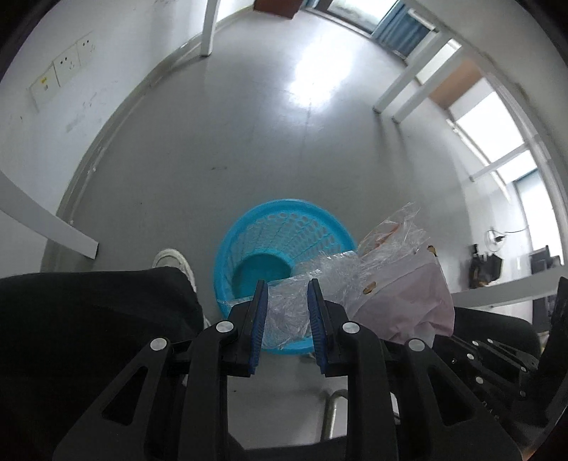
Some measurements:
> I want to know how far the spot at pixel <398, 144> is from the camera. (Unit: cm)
Its depth is about 100.0 centimeters.
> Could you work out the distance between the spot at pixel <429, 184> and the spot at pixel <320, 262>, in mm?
The distance is about 1173 millimeters.
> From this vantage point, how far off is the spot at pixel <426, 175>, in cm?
Its depth is about 100.8 centimeters.
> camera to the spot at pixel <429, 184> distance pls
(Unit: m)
About 0.992 meters from the camera.
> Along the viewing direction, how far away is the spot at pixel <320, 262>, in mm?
Maybe 151 millimeters.
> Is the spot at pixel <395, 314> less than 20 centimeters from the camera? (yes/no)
yes
